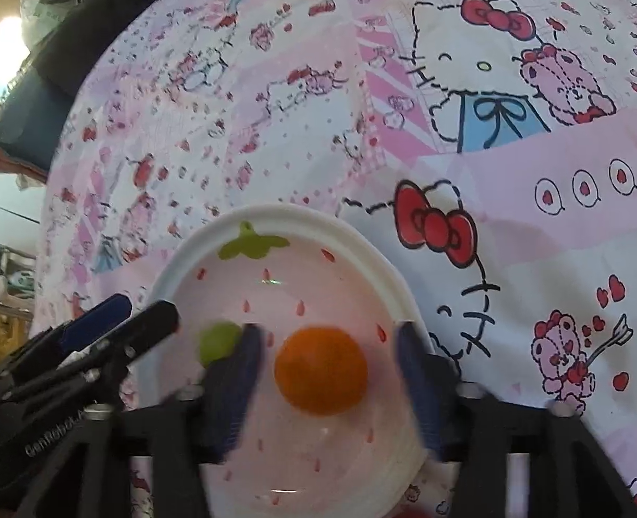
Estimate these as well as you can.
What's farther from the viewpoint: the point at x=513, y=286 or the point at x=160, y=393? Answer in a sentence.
Of the point at x=513, y=286 and the point at x=160, y=393, the camera is farther from the point at x=160, y=393.
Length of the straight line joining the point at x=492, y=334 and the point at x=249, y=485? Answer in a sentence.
The Euclidean distance from the point at x=492, y=334 to the point at x=249, y=485 measures 16.5 cm.
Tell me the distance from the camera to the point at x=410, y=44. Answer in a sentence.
The camera is separated from the point at x=410, y=44 by 17.1 cm.
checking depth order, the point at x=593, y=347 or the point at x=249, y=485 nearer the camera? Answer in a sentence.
Depth-wise, of the point at x=593, y=347 and the point at x=249, y=485, the nearer is the point at x=593, y=347.
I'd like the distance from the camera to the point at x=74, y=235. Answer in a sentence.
The z-distance from the camera to the point at x=74, y=235 is 28.4 cm.
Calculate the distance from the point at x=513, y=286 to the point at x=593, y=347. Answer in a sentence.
In the real scene, the point at x=513, y=286 and the point at x=593, y=347 are separated by 5.0 cm, point to point.
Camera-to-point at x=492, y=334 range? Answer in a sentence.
Seen from the camera, the point at x=492, y=334 lies at a depth of 12.5 cm.
